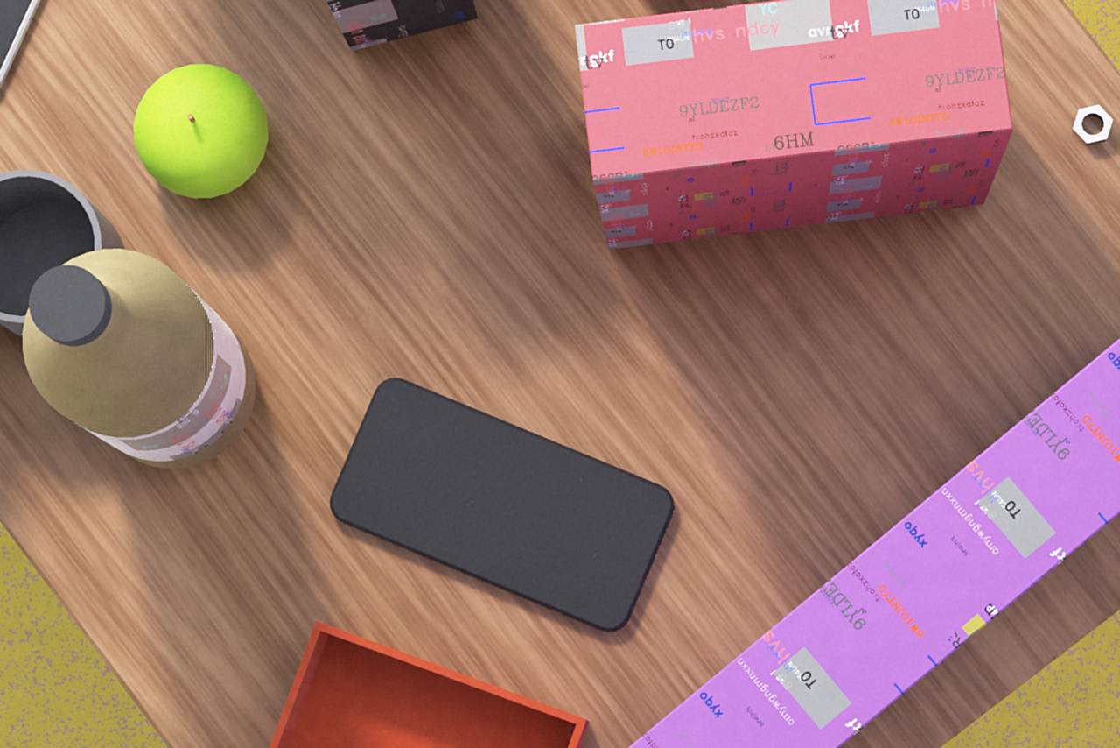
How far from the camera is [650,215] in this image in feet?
5.825

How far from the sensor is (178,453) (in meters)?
1.798

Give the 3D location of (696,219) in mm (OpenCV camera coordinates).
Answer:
(61, -69, 1801)

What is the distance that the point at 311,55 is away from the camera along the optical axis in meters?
1.878

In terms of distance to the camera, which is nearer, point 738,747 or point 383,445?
point 738,747

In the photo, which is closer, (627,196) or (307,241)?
(627,196)

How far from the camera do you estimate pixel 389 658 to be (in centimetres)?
184.2

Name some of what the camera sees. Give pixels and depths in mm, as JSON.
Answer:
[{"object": "nut", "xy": [1097, 114], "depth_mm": 1851}, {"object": "phone", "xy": [502, 504], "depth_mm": 1842}]

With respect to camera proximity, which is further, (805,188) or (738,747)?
(805,188)

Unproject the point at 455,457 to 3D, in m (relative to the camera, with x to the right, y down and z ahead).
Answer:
(-0.048, 0.038, 1.846)

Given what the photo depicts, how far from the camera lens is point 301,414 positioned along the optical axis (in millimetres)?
1859

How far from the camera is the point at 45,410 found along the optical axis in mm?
1865

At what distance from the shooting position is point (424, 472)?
72.66 inches

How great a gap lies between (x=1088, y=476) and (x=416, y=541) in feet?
1.141

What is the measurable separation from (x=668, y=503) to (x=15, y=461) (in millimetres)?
304

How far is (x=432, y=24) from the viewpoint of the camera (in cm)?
186.5

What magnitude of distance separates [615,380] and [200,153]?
0.713 feet

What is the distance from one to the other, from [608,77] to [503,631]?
0.991ft
